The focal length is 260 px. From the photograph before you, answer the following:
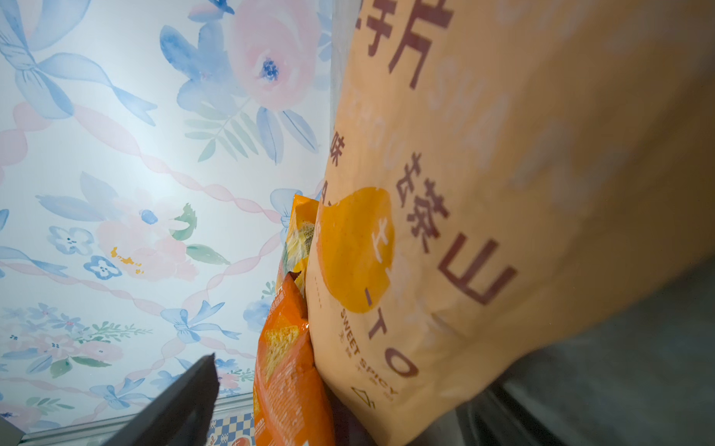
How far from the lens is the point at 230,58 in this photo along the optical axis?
0.343m

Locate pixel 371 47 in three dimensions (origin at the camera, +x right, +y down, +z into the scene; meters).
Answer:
(0.005, -0.062, 0.098)

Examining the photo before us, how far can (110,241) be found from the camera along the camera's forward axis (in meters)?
0.453

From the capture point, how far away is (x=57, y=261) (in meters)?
0.449

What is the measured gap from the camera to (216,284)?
0.569 m

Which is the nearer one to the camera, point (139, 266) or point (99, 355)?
point (139, 266)

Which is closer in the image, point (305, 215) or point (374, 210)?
point (374, 210)

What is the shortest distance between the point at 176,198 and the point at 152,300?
0.932 feet

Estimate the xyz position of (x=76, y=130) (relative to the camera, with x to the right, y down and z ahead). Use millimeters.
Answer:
(-412, -128, 343)

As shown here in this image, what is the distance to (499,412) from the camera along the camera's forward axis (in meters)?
0.081

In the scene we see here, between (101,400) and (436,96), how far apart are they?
1.167 metres

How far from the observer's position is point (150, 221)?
0.449m

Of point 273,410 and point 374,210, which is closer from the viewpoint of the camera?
point 374,210

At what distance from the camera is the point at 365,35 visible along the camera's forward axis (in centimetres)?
10.2

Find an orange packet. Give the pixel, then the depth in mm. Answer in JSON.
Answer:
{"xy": [289, 372], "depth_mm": 156}

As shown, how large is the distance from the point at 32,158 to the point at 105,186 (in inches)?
3.65

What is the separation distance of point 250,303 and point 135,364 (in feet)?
1.302

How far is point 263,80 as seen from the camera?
36.7 centimetres
